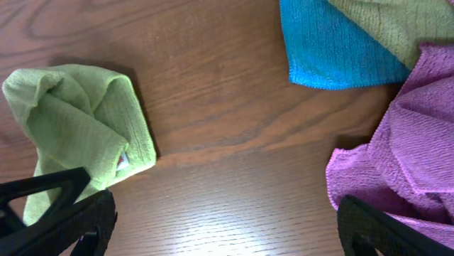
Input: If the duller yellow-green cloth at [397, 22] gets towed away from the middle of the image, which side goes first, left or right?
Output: right
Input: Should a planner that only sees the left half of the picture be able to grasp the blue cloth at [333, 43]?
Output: no
